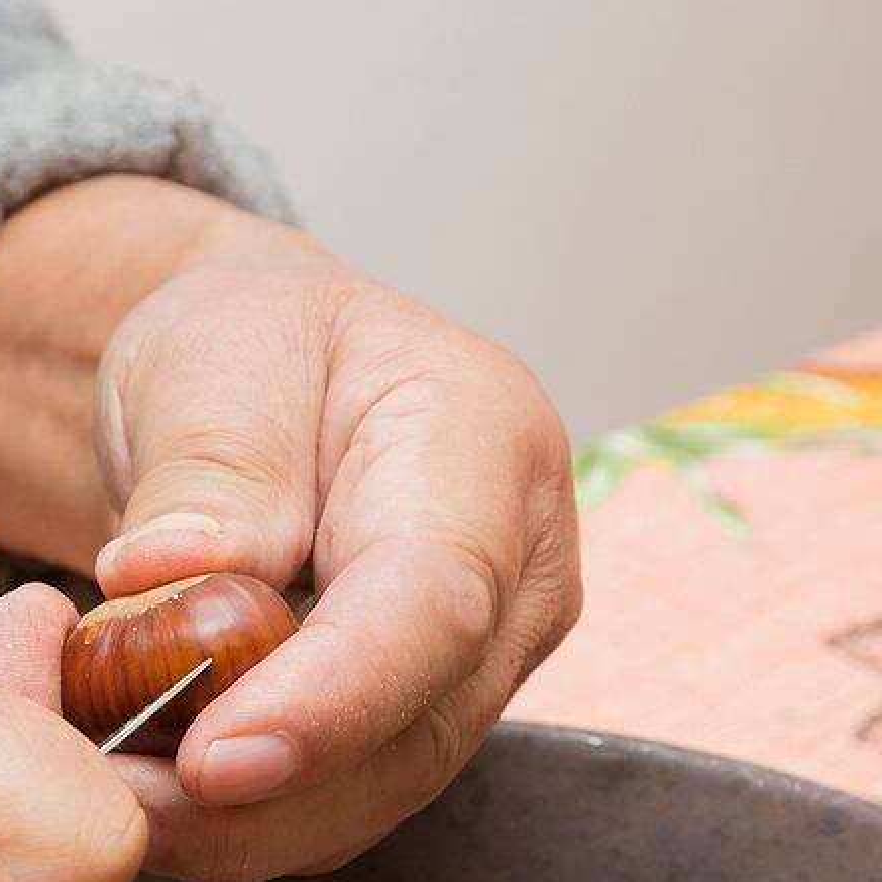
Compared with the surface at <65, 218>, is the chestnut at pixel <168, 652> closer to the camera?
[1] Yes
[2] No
1

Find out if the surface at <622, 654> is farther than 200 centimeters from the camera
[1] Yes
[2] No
2

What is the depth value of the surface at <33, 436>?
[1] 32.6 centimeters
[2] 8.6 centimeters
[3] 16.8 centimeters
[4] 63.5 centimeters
4

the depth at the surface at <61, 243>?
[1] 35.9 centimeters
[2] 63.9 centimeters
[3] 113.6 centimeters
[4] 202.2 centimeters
2

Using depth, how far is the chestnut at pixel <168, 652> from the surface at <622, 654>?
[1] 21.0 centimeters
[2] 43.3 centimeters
1

